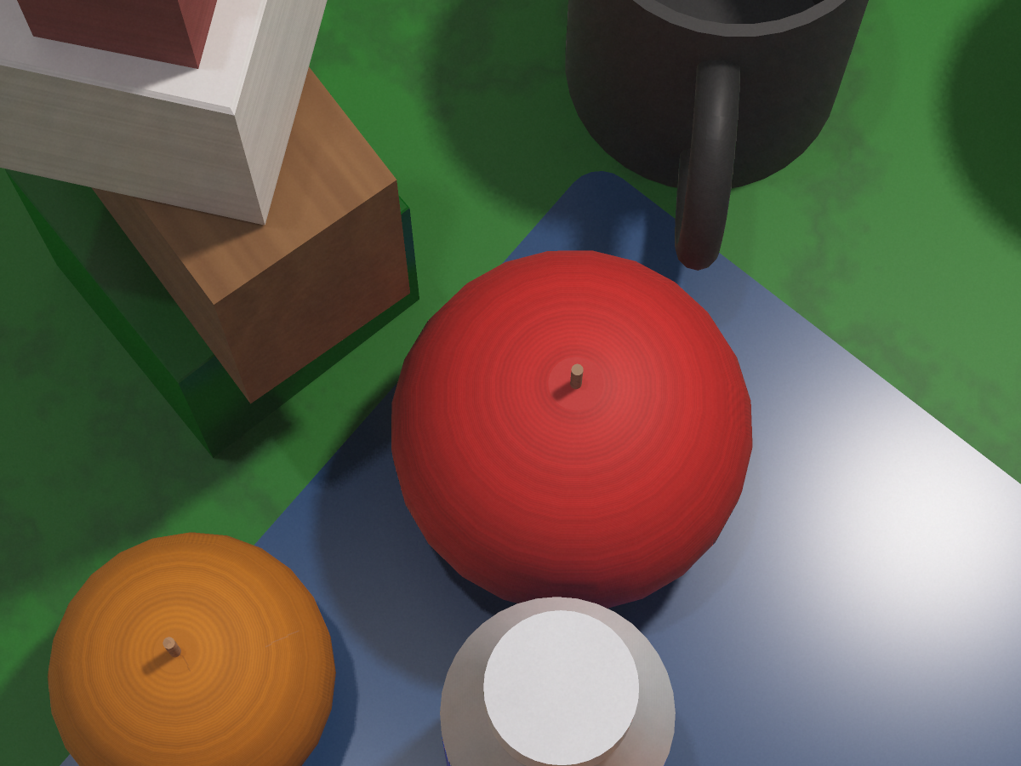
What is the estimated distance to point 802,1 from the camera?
0.61 m

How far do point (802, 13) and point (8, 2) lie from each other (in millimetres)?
184

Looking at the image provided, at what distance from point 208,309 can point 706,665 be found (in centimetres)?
16.6

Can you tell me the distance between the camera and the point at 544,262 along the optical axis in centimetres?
52.6

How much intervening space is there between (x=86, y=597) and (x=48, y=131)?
0.421 ft

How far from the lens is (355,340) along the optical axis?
22.82 inches

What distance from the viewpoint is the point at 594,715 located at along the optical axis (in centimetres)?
45.3

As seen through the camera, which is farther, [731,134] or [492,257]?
[492,257]

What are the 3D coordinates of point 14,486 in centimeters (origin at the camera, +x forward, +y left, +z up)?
(57.6, 12.1, -2.5)

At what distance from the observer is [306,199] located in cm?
45.5

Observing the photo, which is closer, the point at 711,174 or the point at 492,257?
the point at 711,174

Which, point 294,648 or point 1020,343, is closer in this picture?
point 294,648

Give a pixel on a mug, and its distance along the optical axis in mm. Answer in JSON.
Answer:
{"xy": [715, 70], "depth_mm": 521}

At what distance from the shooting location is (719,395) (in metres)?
0.52

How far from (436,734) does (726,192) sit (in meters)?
0.15

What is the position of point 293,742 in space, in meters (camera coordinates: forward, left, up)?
(0.516, 0.047, -0.079)

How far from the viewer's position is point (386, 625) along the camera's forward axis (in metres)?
0.57

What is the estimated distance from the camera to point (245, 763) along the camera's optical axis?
509 mm
